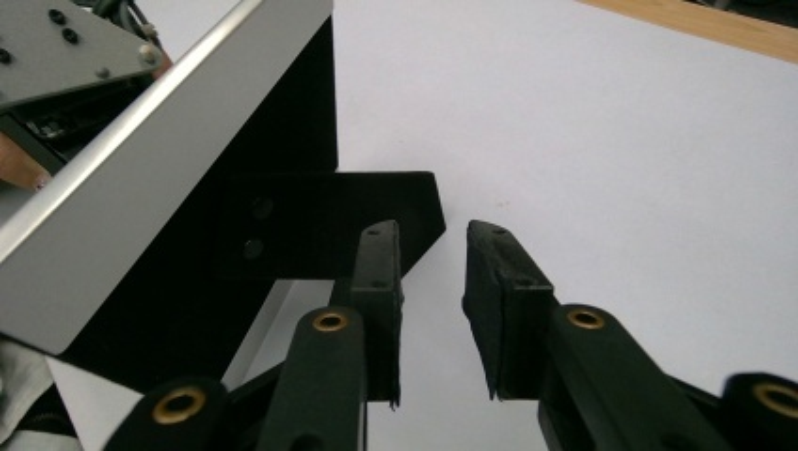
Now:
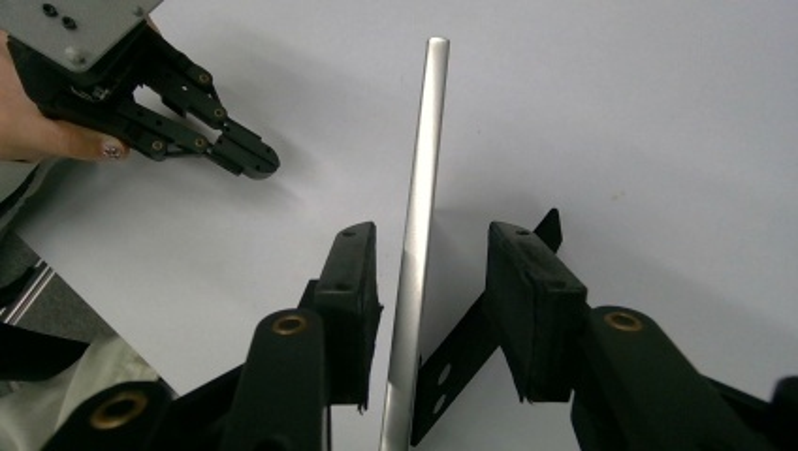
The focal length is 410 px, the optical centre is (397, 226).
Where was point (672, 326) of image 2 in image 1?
hidden
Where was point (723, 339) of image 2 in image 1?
hidden
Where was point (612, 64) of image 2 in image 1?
[520, 117]
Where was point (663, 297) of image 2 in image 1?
hidden
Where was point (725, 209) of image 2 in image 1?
[589, 230]
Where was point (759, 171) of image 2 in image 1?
[620, 208]
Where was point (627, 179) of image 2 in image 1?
[513, 195]
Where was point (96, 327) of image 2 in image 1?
out of view
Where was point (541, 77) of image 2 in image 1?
[461, 115]
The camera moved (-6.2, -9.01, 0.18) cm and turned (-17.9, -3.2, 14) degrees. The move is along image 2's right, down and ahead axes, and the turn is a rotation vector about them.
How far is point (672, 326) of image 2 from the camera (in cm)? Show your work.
Match in image 1: hidden, so can't triangulate
Estimated depth ~ 21.2 cm
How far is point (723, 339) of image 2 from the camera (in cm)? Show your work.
Match in image 1: hidden, so can't triangulate
Estimated depth ~ 20.5 cm
